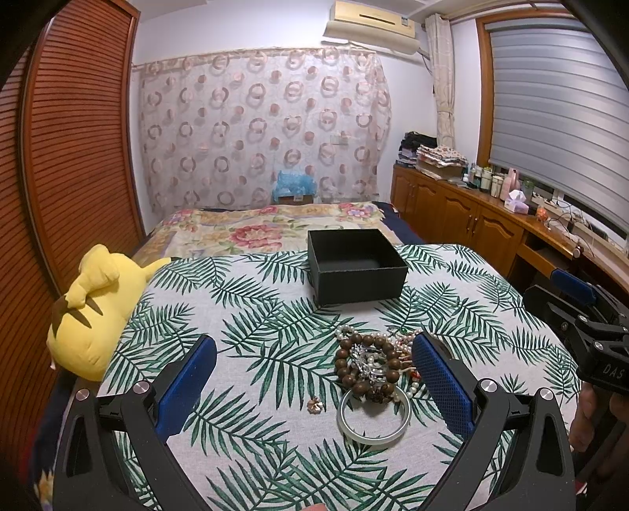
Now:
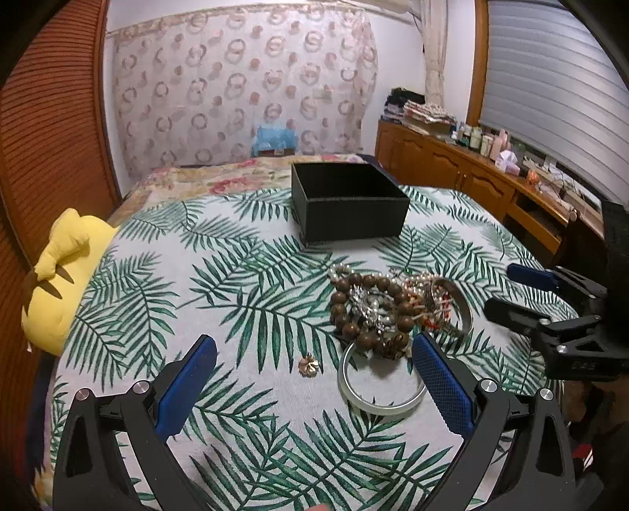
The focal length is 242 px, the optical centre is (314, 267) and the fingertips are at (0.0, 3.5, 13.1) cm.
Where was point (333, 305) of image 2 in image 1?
[337, 359]
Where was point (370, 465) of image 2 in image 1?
[357, 482]
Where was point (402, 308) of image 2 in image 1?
[391, 364]
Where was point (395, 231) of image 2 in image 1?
[395, 294]
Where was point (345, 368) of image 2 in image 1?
[342, 408]
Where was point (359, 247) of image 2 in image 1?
[363, 309]
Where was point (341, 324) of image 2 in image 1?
[341, 375]
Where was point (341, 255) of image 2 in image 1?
[347, 317]
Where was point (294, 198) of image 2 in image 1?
[310, 261]
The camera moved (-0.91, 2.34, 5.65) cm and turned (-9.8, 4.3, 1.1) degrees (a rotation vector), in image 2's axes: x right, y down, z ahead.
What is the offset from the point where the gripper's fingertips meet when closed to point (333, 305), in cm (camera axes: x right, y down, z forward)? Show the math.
Same point in image 1: (337, 359)
Lens distortion: too large to triangulate
Depth by eye ≈ 20.8 cm
Right of the camera = (x - centre x) · depth / focal length = (333 - 314) · 20.8 / 242 = 1.6 cm
Down from the camera = (y - centre y) · depth / focal length = (305 - 267) · 20.8 / 242 = 3.3 cm
Offset = (right, down, depth) - fingertips = (1.6, 3.3, 20.8) - (0.0, 3.5, 13.1) = (1.6, -0.2, 7.7) cm
Between the fingers? no
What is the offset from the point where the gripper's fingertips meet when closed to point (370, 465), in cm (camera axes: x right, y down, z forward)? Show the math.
Same point in image 1: (357, 482)
Lens distortion: too large to triangulate
Depth by eye ≈ 11.7 cm
Right of the camera ≈ 3.8 cm
Down from the camera ≈ 13.1 cm
Offset = (right, down, depth) - fingertips = (3.8, 13.1, 11.7) - (0.0, 3.5, 13.1) = (3.8, 9.6, -1.4) cm
Between the fingers? no
